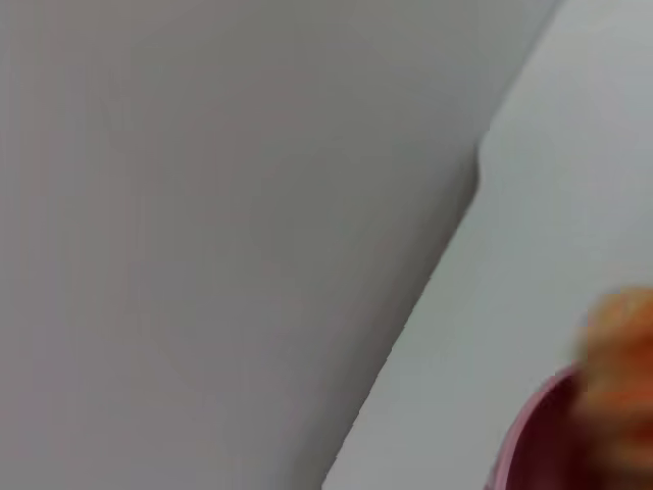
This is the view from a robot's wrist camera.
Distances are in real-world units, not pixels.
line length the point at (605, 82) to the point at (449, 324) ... 211 mm
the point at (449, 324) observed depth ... 420 mm
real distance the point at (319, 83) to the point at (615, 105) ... 212 mm
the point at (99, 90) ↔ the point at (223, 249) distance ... 110 mm
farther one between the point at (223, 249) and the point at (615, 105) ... The point at (615, 105)
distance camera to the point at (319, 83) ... 379 mm
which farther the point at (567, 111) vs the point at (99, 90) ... The point at (567, 111)
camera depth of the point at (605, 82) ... 453 mm
